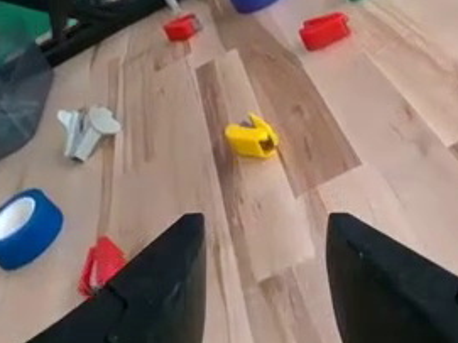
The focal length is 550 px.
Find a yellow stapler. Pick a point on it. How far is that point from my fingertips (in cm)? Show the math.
Where the fingertips would meet: pixel (273, 233), depth ≈ 10.9 cm
Yellow stapler: pixel (250, 137), depth ≈ 36.4 cm
Ahead = object depth - fingertip depth = 36.4 - 10.9 = 25.5 cm
Right of the fingertips ≈ 1.0 cm
Down from the fingertips ≈ -2.0 cm
Total distance = sqrt(ahead^2 + right^2 + down^2) = sqrt(25.5^2 + 1.0^2 + (-2.0)^2) = 25.6 cm
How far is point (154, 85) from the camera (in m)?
0.543
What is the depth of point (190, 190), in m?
0.382
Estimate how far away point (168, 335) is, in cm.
6.6
